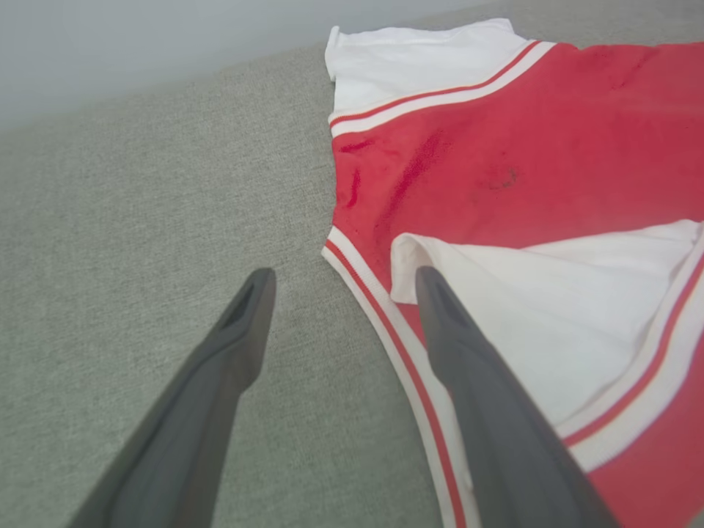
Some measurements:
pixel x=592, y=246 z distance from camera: 167 millimeters
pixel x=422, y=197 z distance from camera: 193 millimeters
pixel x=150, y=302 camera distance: 179 millimeters
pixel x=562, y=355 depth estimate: 140 millimeters
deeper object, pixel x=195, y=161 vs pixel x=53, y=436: pixel x=195, y=161
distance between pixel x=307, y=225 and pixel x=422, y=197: 64 millimeters
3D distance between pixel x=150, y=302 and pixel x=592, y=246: 218 millimeters
